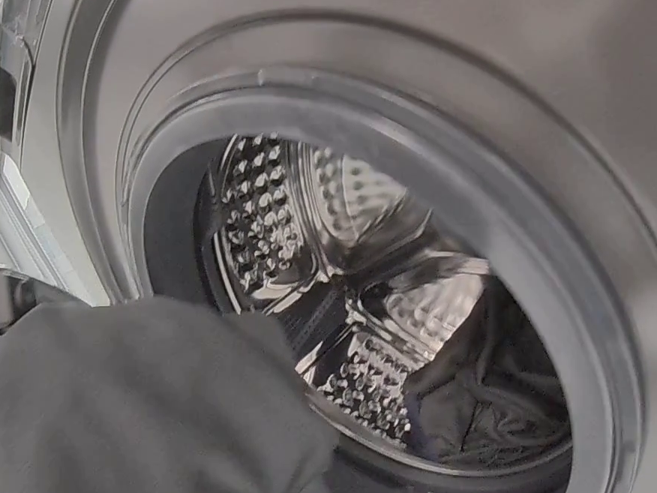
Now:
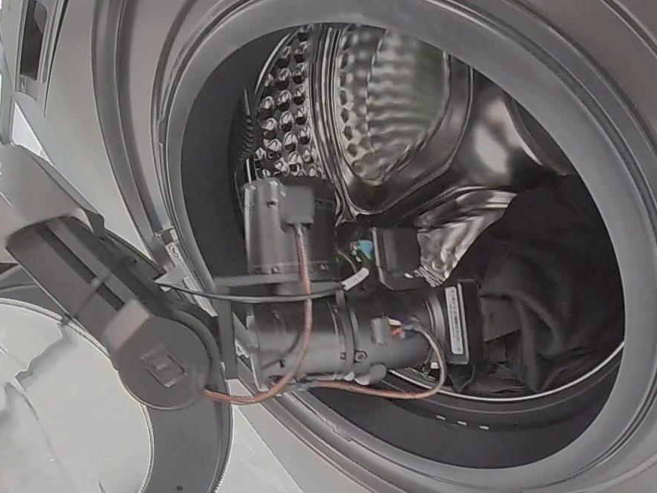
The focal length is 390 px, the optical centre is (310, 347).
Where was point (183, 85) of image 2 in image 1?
[139, 175]
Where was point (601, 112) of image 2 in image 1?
[546, 248]
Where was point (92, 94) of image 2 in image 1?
[60, 166]
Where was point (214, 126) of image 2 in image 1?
[176, 209]
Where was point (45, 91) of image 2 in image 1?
[19, 153]
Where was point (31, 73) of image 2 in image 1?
[5, 134]
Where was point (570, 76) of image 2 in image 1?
[515, 209]
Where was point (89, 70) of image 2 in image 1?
[56, 144]
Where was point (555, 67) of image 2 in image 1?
[499, 199]
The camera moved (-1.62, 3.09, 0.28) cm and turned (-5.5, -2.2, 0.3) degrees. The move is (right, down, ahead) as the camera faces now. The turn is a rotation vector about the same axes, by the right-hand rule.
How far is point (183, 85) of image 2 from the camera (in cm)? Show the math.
Same point in image 1: (139, 175)
Lens distortion: too large to triangulate
Depth by eye ~ 17.8 cm
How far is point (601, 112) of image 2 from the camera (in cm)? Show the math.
Same point in image 1: (546, 248)
Lens distortion: too large to triangulate
Depth by eye ~ 8.2 cm
